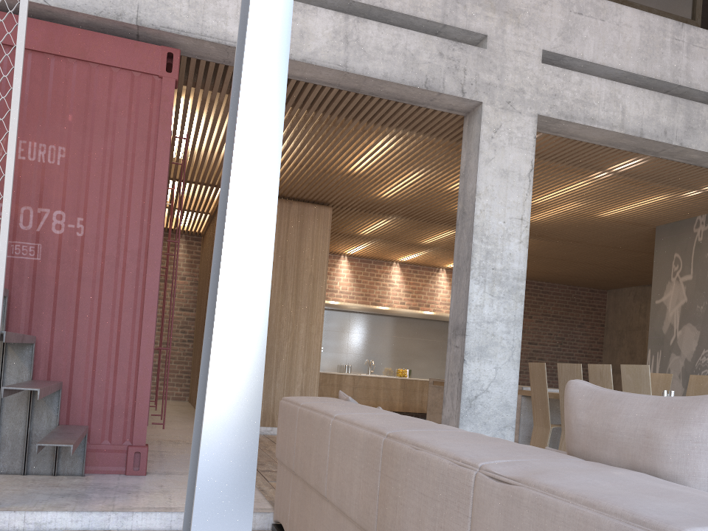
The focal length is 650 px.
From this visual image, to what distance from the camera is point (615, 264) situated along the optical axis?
12.1m

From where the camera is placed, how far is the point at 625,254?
11135 millimetres

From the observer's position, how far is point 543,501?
3.95 feet

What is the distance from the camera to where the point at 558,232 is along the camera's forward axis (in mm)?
9925

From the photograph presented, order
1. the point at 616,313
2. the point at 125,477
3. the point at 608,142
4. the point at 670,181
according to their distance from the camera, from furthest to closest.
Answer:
the point at 616,313
the point at 670,181
the point at 608,142
the point at 125,477

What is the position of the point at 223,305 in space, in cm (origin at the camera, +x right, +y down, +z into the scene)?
(-19, 6, 94)

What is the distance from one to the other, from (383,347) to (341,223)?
3431mm

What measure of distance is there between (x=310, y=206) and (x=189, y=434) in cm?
360

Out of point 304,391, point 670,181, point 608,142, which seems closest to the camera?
point 608,142

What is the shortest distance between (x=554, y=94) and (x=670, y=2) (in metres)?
1.71

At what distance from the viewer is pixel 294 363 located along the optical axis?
8.75 metres

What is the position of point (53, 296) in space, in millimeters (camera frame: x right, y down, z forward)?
(-2080, 214, 4499)

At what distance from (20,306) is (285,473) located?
7.55ft

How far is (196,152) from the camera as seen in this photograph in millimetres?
7650

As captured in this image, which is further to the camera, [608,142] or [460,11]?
[608,142]

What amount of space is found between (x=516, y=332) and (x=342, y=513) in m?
3.37

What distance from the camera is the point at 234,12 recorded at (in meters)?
5.03

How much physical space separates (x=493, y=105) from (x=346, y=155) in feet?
6.65

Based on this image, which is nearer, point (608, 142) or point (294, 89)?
point (294, 89)

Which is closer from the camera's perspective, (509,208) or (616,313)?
(509,208)

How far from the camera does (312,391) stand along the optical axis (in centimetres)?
878

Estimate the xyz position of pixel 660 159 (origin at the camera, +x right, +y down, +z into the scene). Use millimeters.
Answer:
(3022, -1029, 6578)

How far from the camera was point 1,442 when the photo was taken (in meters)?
4.16
